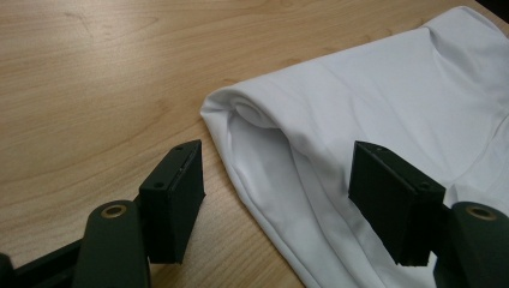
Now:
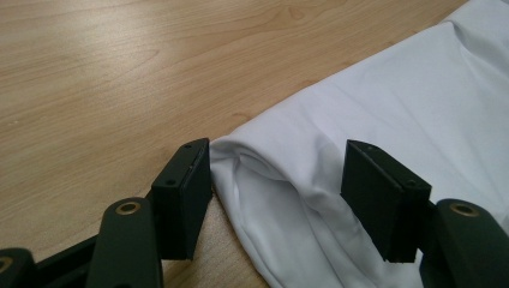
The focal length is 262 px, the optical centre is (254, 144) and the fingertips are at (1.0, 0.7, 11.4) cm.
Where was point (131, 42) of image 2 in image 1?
[132, 8]
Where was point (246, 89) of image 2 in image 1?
[237, 60]
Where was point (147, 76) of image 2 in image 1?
[146, 39]
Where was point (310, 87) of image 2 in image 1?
[300, 63]
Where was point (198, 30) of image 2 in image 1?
[195, 5]
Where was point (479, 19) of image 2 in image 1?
[452, 29]
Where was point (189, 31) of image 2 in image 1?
[187, 5]
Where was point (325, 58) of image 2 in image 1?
[309, 42]
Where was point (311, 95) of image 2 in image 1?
[302, 70]
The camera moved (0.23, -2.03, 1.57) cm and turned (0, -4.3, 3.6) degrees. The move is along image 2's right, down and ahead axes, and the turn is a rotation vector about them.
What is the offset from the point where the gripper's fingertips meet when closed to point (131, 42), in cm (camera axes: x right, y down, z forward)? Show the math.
In image 1: (132, 8)
Lens distortion: small
Corrected for the turn = (132, 8) rotated by (0, 4.3, -3.6) degrees = (147, 19)
Parallax in y = 19 - 42 = -23 px
Pixels from centre = 19 - 144 = -125 px
Depth = (focal length * move down - pixels from centre * move ahead) / parallax = (262 * (-2.03) - (-125) * 1.57) / (-23) = (-531.86 - (-196.25)) / (-23) = -335.61 / (-23) = 14.6 cm
Right of the camera = (x - centre x) * depth / focal length = (131 - 254) * 14.6 / 262 = -6.9 cm
Down from the camera = (y - centre y) * depth / focal length = (42 - 144) * 14.6 / 262 = -5.7 cm
From the fingertips = (right, down, depth) - fingertips = (-6.9, -5.7, 14.6) - (1.0, 0.7, 11.4) = (-7.9, -6.4, 3.2) cm
Between the fingers? no
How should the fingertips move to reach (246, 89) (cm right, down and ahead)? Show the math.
In image 1: (237, 60)
Lens distortion: small
Corrected for the turn = (237, 60) rotated by (0, 4.3, -3.6) degrees = (251, 61)
Parallax in y = 61 - 89 = -28 px
Pixels from centre = 61 - 144 = -83 px
Depth = (focal length * move down - pixels from centre * move ahead) / parallax = (262 * (-2.03) - (-83) * 1.57) / (-28) = (-531.86 - (-130.31)) / (-28) = -401.55 / (-28) = 14.3 cm
Right of the camera = (x - centre x) * depth / focal length = (246 - 254) * 14.3 / 262 = -0.4 cm
Down from the camera = (y - centre y) * depth / focal length = (89 - 144) * 14.3 / 262 = -3.0 cm
From the fingertips = (right, down, depth) - fingertips = (-0.4, -3.0, 14.3) - (1.0, 0.7, 11.4) = (-1.4, -3.7, 2.9) cm
Between the fingers? no
